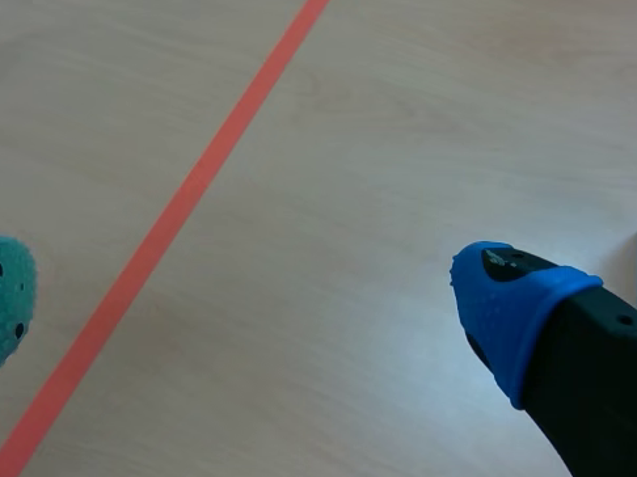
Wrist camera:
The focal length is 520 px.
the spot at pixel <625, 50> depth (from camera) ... 44cm
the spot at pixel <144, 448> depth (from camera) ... 30cm
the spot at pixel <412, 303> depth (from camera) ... 34cm
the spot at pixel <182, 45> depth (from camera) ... 47cm
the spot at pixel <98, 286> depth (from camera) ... 35cm
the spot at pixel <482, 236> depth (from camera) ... 36cm
